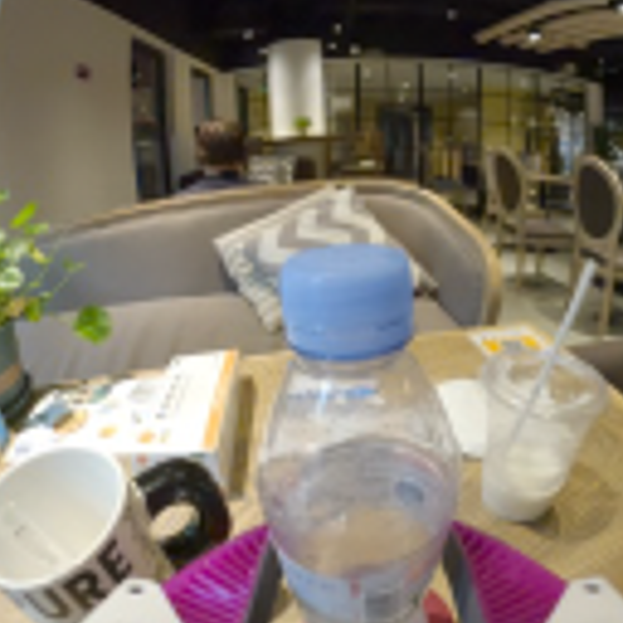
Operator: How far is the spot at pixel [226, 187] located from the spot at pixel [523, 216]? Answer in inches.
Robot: roughly 76.6 inches
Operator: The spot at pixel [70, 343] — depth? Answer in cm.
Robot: roughly 116.4 centimetres
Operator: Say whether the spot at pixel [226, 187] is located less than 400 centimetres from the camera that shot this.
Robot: yes
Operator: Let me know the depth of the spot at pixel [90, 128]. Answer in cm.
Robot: roughly 241.0 centimetres
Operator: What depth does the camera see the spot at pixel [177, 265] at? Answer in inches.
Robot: roughly 55.4 inches
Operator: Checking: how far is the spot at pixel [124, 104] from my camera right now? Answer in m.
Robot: roughly 2.947 metres
